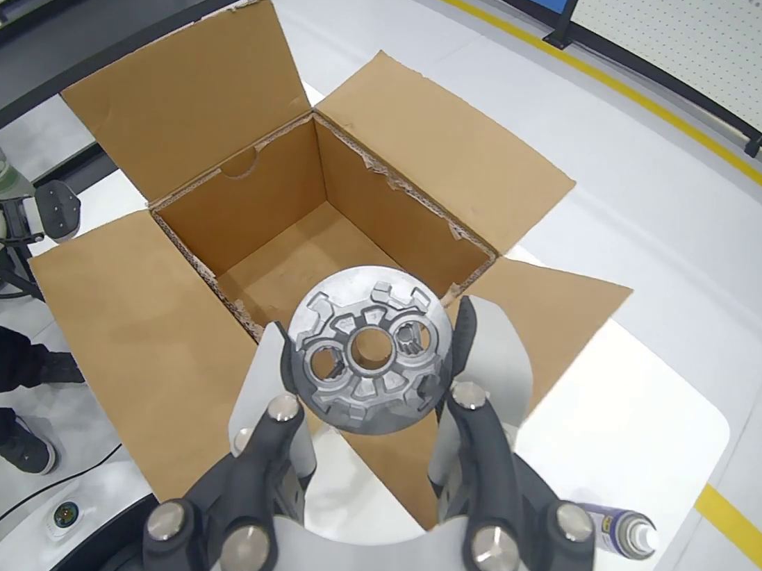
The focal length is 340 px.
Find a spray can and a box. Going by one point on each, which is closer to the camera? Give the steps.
Spray can: pixel (611, 522), depth ≈ 31.9 cm
Box: pixel (326, 171), depth ≈ 49.2 cm
Compare the depths: 31.9 < 49.2
Answer: spray can
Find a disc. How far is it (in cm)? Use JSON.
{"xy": [367, 360], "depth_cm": 10.4}
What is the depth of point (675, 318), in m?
1.20
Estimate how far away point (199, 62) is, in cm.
32.5
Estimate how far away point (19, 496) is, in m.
0.88
